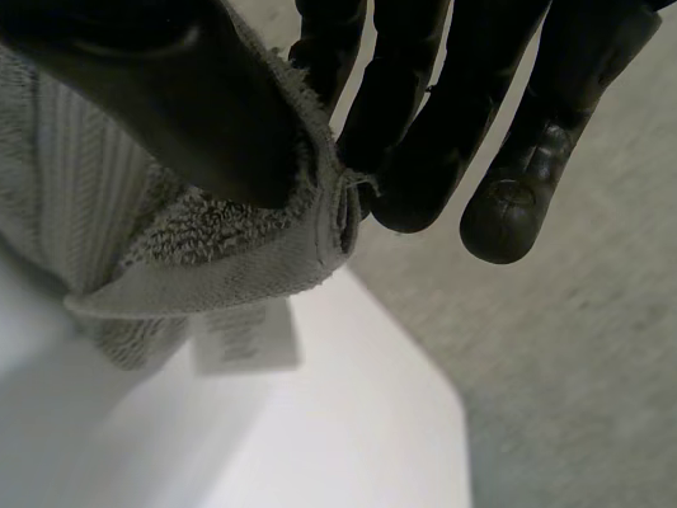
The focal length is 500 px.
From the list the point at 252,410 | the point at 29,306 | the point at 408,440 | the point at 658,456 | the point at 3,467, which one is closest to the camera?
the point at 3,467

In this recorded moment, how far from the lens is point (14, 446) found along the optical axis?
205mm

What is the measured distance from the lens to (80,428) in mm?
232

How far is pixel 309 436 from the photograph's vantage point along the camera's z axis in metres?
0.360

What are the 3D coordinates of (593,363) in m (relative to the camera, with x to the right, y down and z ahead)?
(0.345, 0.149, 0.667)

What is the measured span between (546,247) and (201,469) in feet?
1.714

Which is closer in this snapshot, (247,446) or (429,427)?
(247,446)

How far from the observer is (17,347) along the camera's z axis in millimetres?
237

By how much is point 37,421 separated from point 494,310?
57.2cm

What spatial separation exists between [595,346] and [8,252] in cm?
66.4

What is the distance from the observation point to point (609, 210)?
616mm

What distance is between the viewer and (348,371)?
1.582ft

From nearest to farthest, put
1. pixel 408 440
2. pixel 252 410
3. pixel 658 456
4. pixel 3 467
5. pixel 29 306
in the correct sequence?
pixel 3 467, pixel 29 306, pixel 252 410, pixel 408 440, pixel 658 456

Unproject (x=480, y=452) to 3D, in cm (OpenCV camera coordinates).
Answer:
(21.2, 29.6, 73.4)

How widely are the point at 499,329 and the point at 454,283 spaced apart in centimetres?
9.0

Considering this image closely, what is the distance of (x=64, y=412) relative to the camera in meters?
0.232

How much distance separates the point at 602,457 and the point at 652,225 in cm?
33.7

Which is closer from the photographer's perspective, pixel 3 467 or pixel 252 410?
pixel 3 467

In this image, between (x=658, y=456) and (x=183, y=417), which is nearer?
(x=183, y=417)

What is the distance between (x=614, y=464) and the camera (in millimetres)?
695

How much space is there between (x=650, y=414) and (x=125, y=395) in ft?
2.260

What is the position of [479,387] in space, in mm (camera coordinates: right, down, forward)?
(201, 192, 709)

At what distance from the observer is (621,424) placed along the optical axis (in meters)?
0.679
